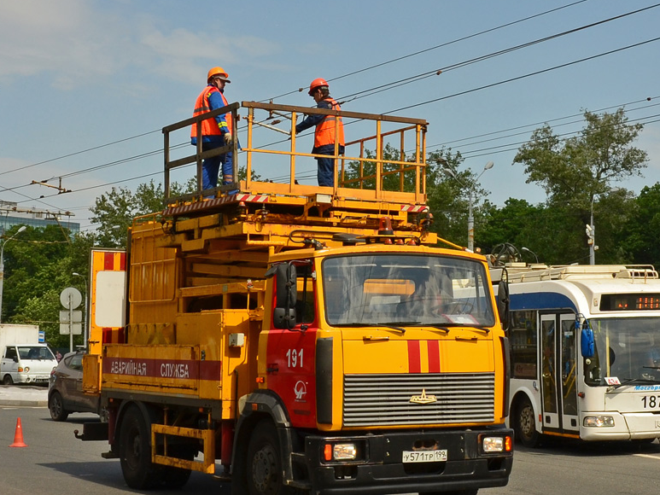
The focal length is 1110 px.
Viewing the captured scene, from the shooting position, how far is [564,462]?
53.7 ft

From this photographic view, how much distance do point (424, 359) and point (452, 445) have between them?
0.86 m

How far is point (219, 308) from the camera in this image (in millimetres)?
12337

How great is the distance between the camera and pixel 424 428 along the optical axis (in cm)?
1020

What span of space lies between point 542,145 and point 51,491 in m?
58.0

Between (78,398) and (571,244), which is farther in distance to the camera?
(571,244)

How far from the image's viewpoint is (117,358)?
14087 mm

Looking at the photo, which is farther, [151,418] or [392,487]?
[151,418]

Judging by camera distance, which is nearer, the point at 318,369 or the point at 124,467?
the point at 318,369

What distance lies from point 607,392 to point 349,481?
8420mm

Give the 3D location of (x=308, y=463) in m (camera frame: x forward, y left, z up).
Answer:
(9.87, 0.19, -1.93)

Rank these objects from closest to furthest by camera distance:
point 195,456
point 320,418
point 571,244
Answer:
point 320,418, point 195,456, point 571,244

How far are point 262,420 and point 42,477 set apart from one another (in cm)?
519

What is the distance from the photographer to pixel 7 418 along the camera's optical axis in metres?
27.9

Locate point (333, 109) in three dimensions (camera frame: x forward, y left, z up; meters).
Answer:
(12.71, -0.04, 1.58)

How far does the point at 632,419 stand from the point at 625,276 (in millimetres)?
2466

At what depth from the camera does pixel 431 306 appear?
1042 centimetres

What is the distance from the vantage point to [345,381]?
32.4 feet

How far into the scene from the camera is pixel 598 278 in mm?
18229

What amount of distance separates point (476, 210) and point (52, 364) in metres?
26.0

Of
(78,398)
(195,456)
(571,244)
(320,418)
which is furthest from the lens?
(571,244)

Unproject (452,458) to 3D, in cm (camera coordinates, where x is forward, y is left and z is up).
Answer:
(1024, -114, -197)

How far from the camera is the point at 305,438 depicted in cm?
1003
